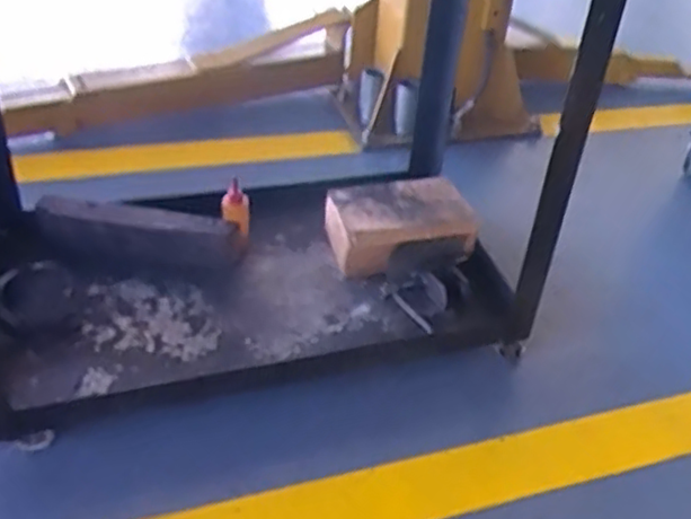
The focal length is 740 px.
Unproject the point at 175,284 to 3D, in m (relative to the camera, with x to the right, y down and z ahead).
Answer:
(-0.280, 0.041, 1.251)

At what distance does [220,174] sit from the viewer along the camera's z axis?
1.655 m

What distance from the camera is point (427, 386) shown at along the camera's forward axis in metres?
1.128

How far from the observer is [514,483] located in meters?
1.039

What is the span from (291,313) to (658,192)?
104.2 cm

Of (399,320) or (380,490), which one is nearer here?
(380,490)

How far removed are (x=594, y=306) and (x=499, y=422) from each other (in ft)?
1.557

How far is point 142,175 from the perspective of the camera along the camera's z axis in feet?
5.386

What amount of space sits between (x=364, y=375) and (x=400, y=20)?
3.026ft

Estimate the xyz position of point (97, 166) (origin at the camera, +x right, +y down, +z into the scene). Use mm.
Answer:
(-550, -209, 1683)

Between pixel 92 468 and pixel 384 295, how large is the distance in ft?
1.659

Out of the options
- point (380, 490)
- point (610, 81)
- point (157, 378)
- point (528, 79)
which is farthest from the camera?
point (610, 81)

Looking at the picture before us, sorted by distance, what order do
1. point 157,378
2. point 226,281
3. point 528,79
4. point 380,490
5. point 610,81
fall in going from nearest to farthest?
point 380,490 < point 157,378 < point 226,281 < point 528,79 < point 610,81

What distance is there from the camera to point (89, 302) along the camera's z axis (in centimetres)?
120.2

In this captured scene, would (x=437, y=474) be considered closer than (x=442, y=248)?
Yes

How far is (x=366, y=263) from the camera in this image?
1266mm

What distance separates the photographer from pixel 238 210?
4.107 ft

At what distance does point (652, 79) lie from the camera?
78.71 inches

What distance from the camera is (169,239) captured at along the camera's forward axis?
4.152 ft

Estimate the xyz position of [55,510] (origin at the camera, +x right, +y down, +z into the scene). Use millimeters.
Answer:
(-398, 346, 1071)

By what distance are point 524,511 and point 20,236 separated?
0.961 m

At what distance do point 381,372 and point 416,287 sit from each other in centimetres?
18.3
